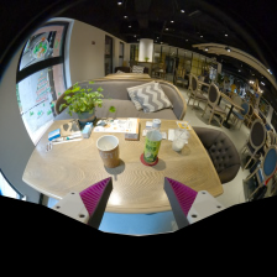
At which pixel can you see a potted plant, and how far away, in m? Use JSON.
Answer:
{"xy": [82, 102], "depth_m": 0.573}

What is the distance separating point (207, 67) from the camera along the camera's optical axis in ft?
14.788

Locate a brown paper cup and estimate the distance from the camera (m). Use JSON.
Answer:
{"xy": [109, 151], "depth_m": 0.385}

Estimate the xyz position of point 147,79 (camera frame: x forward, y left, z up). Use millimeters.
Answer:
(1491, -132, 895)

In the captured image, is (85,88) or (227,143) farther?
(85,88)

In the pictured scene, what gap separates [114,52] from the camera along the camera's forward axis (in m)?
3.414

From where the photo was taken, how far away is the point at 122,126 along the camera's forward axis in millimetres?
710

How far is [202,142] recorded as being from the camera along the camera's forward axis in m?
0.950

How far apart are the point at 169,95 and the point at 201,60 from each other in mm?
5978

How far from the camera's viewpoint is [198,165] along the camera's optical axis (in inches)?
19.74

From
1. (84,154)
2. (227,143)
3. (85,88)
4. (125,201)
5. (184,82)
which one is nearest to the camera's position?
(125,201)

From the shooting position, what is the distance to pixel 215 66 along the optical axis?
13.450 feet

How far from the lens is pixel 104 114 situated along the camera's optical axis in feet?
4.043

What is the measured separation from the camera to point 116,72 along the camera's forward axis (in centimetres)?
346.6

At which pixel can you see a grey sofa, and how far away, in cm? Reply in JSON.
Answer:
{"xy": [124, 99], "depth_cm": 158.9}

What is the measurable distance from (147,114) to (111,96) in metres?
0.687

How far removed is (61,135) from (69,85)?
1520 mm

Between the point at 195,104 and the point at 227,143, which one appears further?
the point at 195,104

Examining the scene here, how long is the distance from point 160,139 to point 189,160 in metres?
0.255

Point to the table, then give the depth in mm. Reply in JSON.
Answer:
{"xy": [74, 173], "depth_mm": 419}

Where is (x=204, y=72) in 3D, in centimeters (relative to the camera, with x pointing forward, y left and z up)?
(469.0, -398.2, 398.8)

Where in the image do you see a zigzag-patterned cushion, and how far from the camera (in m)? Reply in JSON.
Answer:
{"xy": [150, 96], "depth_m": 1.318}
